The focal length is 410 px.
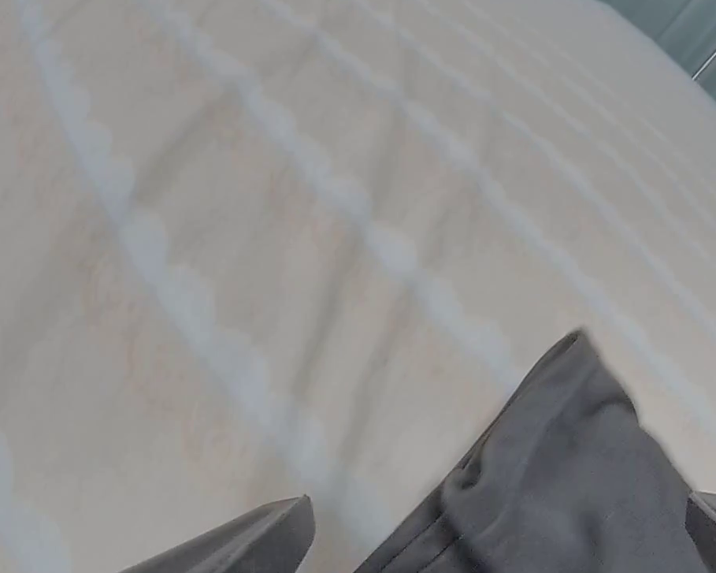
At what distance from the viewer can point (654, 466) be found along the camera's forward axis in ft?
0.44

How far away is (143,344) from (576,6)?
3.065 feet

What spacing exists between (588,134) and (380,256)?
24.5 cm

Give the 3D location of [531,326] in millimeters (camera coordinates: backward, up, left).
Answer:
(-164, -17, -73)

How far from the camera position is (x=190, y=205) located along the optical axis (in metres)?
0.15

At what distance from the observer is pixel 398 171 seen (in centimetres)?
19.3

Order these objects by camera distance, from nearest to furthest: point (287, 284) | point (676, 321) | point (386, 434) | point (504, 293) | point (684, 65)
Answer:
point (386, 434) < point (287, 284) < point (504, 293) < point (676, 321) < point (684, 65)

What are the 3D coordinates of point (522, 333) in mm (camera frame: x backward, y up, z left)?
(-161, -20, -68)

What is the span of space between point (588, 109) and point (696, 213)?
14.4 centimetres

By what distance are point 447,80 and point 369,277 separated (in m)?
0.18

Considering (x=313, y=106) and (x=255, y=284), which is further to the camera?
(x=313, y=106)

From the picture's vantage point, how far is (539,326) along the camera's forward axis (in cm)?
16.5

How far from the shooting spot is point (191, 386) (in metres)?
0.12

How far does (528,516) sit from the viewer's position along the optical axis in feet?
0.37

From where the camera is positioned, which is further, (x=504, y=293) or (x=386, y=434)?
(x=504, y=293)

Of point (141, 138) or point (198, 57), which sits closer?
point (141, 138)

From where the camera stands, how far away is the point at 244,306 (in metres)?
0.14

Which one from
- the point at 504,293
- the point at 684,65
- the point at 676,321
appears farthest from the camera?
the point at 684,65

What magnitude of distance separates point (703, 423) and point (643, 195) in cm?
19.1

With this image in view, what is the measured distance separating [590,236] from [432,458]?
0.17 metres

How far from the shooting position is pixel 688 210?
11.10 inches

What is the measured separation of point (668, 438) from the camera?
0.14m

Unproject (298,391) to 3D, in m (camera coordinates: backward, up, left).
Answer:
(-0.127, -0.032, 0.019)
